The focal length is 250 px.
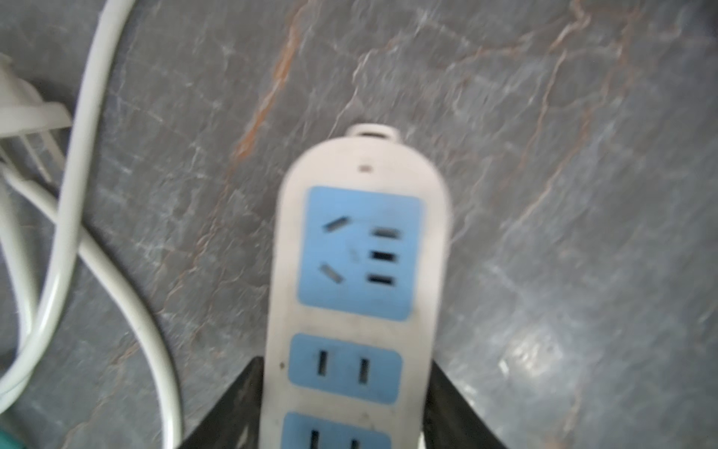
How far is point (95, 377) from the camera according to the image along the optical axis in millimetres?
122

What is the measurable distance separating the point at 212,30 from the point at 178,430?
16.6 centimetres

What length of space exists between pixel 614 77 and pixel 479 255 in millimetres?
73

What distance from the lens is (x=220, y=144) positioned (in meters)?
0.107

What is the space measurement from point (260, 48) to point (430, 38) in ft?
0.220

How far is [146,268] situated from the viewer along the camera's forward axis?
4.54 inches

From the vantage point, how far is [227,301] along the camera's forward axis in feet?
0.364

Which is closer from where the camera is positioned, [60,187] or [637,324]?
[637,324]

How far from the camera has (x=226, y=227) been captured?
0.109m

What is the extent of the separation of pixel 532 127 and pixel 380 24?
0.067m

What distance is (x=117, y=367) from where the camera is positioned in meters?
0.120

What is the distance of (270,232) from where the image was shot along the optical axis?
0.107 meters

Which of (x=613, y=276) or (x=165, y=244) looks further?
(x=165, y=244)

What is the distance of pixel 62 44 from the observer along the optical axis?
114mm

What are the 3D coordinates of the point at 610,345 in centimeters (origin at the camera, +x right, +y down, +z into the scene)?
(9.8, 4.1, 9.2)

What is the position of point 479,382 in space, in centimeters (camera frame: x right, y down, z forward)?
(5.3, 5.8, 9.9)

